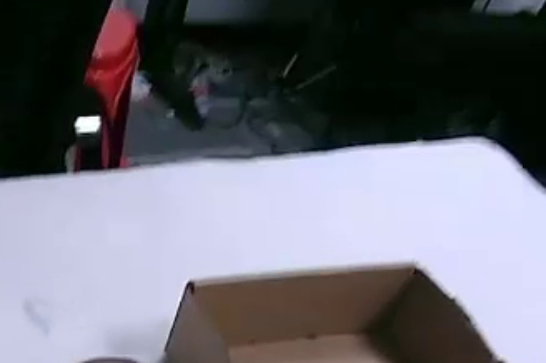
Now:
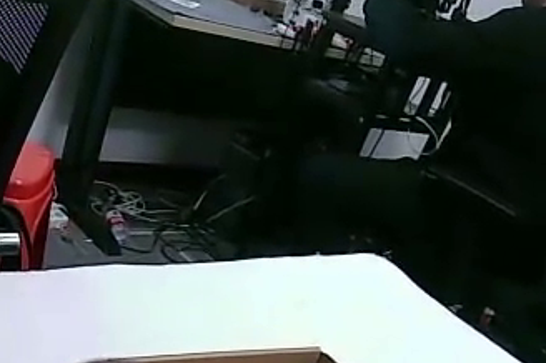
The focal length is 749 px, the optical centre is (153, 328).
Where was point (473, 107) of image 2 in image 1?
out of view
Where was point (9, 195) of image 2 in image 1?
[90, 71]
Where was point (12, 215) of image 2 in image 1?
[93, 95]
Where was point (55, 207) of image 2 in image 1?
[138, 75]
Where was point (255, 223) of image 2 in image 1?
[350, 90]
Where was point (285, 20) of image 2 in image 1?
out of view
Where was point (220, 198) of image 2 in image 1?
[313, 62]
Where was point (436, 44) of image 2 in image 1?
out of view
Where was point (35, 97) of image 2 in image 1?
out of view
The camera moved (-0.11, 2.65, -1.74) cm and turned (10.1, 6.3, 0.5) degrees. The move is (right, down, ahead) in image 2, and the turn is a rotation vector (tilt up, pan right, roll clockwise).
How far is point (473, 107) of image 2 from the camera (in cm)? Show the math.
Match in image 1: out of view, so can't triangulate
Depth by eye ≈ 161.0 cm
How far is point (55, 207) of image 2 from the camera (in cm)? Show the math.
Match in image 1: (138, 75)
Lens distortion: small
Without the rotation = (138, 75) rotated by (-10.1, -6.3, -0.5) degrees = (56, 214)
Shift in y = 214 − 207 = 7 px, too small to triangulate
Depth by eye ≈ 221.1 cm
